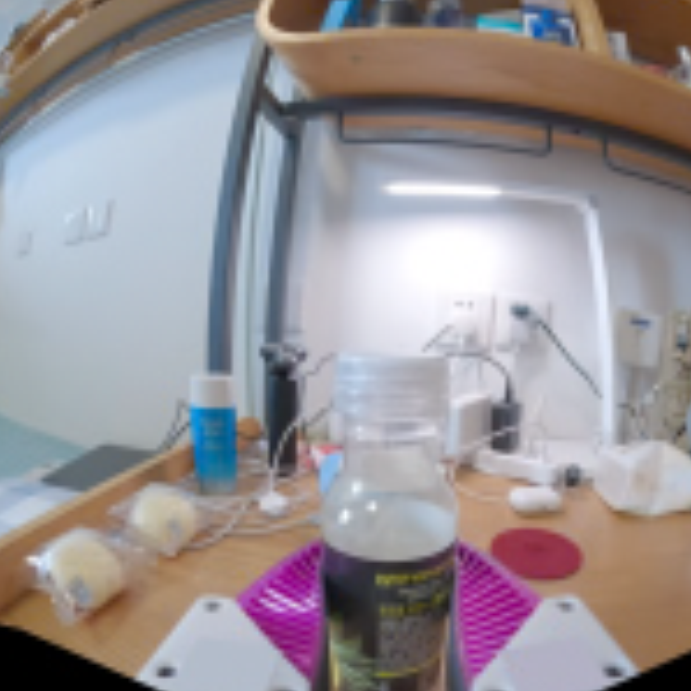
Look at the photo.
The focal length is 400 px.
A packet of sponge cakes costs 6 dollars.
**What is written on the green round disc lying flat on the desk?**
The disc is red, not green.

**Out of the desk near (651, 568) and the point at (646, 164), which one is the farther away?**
Looks like the point at (646, 164).

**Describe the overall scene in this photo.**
A gripper holds a clear bottle with a dark label above a wooden desk, with something purple and slotted behind it. The desk is cluttered with cables, wrapped round items, a blue bottle and a flat red disc. A lit lamp shines on the wall, and a wooden shelf runs overhead.

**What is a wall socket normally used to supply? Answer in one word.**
Electricity

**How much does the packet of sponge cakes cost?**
6 dollars

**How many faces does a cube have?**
Six faces

